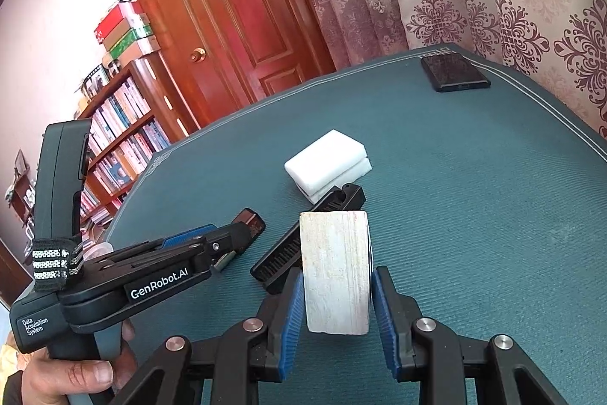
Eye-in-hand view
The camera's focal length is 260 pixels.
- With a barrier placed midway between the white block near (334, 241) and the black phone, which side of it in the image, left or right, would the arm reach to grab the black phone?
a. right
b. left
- a
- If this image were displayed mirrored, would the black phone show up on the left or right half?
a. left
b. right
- a
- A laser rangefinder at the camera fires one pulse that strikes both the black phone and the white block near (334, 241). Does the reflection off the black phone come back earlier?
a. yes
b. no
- b
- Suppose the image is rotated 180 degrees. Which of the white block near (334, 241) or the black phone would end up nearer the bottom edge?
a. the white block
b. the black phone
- b
